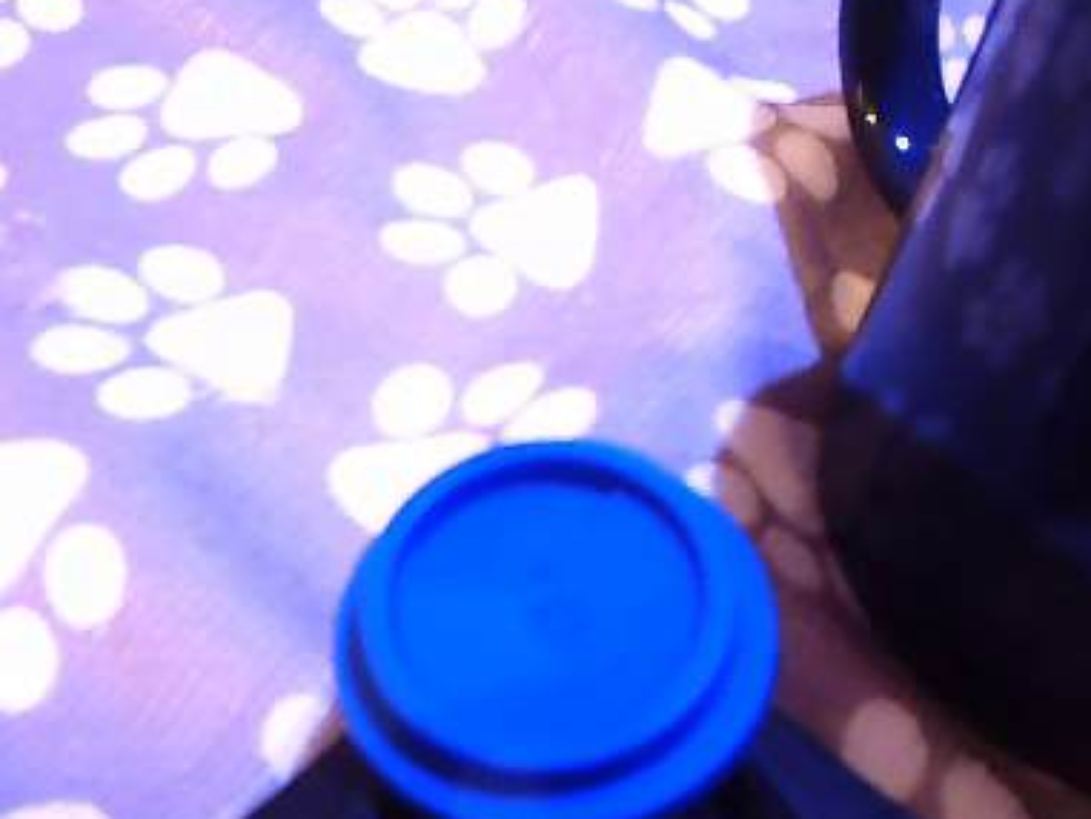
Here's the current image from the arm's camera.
Would you mind estimating how wide the coffee capsule at (556,634) is? In meters, please. Number only.
Answer:
0.031
Please report the distance between the lens and the coffee capsule at (556,634). In meters, please. Number only.
Answer:
0.096
